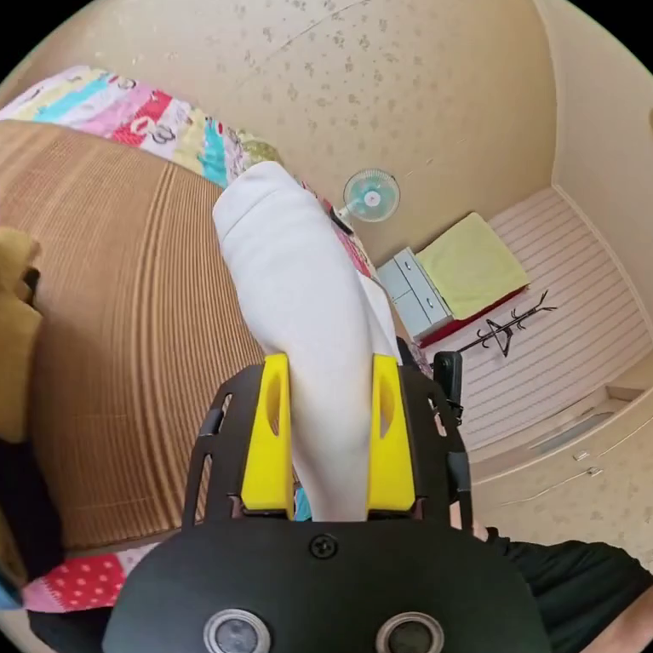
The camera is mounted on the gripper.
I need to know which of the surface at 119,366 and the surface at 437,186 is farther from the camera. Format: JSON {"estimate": "surface at 437,186"}
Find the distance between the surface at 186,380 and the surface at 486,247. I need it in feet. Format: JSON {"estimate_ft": 9.7}
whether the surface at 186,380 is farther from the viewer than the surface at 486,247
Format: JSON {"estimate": false}
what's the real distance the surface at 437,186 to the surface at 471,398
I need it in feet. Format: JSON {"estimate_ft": 7.9}
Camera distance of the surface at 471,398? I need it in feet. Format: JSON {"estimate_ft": 8.3}
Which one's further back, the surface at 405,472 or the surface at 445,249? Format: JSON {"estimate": "surface at 445,249"}
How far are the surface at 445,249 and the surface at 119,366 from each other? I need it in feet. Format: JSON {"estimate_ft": 9.8}
